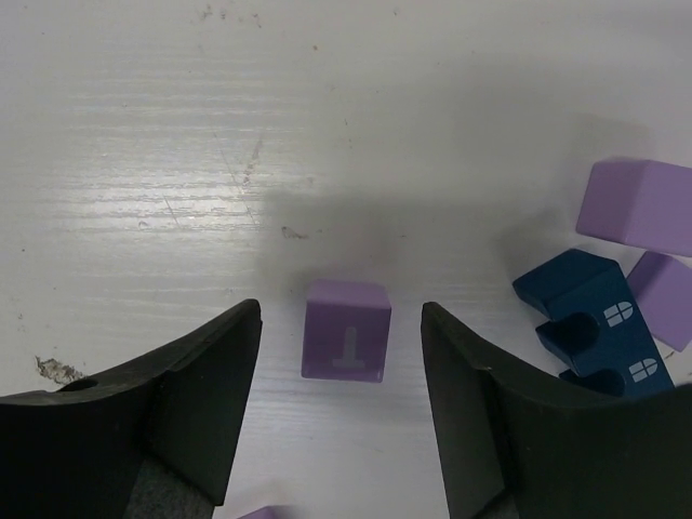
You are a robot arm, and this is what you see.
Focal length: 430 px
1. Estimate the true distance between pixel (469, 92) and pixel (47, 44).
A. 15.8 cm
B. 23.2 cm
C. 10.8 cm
A
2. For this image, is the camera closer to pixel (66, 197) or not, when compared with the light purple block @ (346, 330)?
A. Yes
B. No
B
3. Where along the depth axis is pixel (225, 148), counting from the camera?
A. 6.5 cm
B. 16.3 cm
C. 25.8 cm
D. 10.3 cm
B
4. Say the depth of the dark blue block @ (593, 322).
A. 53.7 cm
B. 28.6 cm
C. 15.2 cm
C
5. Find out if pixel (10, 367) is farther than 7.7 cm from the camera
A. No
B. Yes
B
